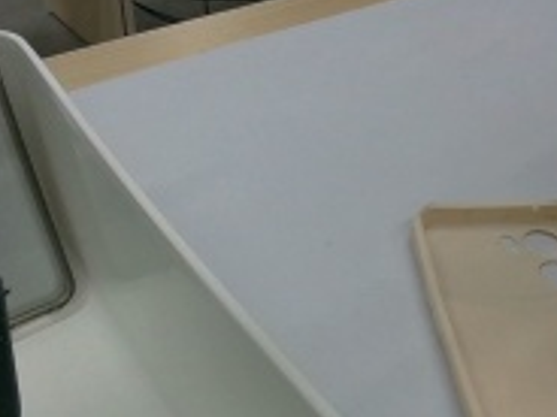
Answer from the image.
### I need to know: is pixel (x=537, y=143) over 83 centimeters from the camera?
no

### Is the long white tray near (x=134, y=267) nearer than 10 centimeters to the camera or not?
no

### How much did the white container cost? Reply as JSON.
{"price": null, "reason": "can't tell from the photo"}

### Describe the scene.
A white, high-sided container fills the left side of the view, with a dark-rimmed item inside it. On the right, a beige item resembling a phone case lies on a pale grey-white surface. A light wood edge runs along the top.

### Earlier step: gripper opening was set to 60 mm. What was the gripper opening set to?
The gripper opening was set to 60 mm.

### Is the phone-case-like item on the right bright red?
No, it's beige.

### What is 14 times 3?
14 times 3 is 42.

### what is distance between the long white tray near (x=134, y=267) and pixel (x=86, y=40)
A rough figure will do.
191 centimeters

